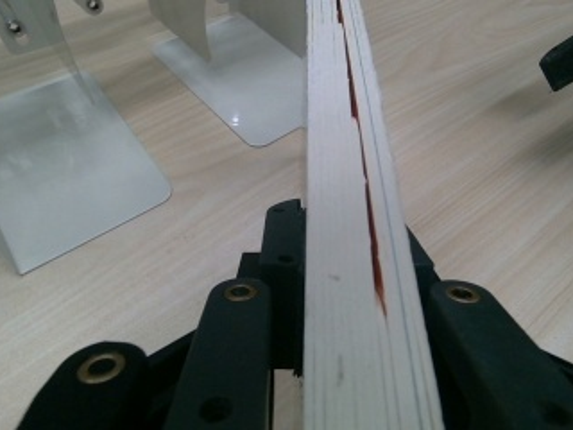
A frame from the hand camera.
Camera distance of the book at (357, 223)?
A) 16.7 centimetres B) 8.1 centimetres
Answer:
B) 8.1 centimetres
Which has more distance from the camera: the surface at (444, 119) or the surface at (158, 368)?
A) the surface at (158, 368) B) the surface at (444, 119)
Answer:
B) the surface at (444, 119)
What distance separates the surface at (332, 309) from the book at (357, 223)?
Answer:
2.1 centimetres
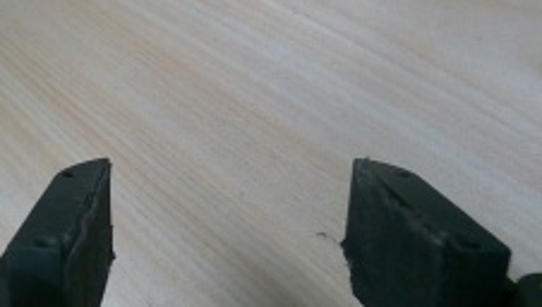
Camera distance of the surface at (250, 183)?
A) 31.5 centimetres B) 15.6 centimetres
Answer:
B) 15.6 centimetres
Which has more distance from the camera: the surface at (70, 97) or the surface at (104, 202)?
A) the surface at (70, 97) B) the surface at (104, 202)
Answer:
A) the surface at (70, 97)
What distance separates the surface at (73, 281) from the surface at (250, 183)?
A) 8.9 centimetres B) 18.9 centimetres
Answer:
A) 8.9 centimetres
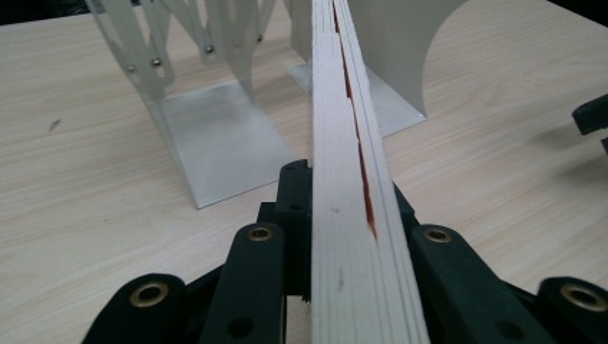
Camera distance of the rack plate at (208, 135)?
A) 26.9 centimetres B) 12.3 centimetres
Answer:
A) 26.9 centimetres
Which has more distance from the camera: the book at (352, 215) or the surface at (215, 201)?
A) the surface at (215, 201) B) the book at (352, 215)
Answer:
A) the surface at (215, 201)
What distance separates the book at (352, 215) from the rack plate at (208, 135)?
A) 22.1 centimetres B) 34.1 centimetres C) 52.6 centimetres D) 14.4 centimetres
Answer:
A) 22.1 centimetres
